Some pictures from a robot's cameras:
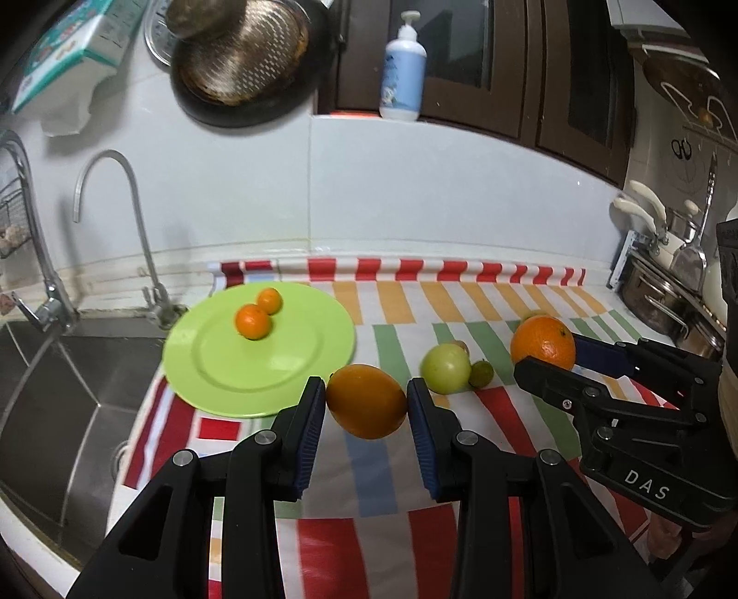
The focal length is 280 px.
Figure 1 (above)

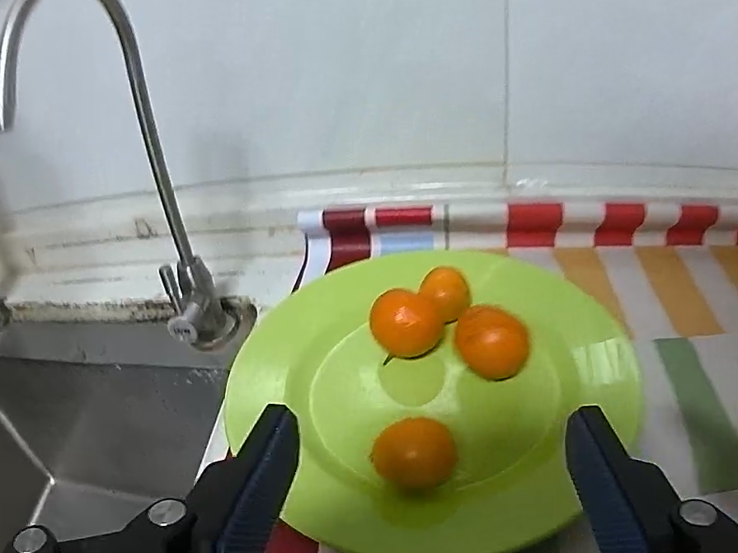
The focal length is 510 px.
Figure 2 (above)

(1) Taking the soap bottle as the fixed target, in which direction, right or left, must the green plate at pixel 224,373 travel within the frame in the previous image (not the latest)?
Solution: right
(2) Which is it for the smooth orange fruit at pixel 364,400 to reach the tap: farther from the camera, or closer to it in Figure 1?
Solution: farther
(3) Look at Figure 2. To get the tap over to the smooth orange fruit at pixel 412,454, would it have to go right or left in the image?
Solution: right
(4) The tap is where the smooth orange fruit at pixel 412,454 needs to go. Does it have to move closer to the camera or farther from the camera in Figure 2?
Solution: farther
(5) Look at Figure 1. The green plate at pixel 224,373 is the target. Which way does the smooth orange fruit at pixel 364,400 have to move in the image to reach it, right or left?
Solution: left
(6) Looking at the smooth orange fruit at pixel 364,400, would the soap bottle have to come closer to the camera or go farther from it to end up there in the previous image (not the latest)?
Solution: closer
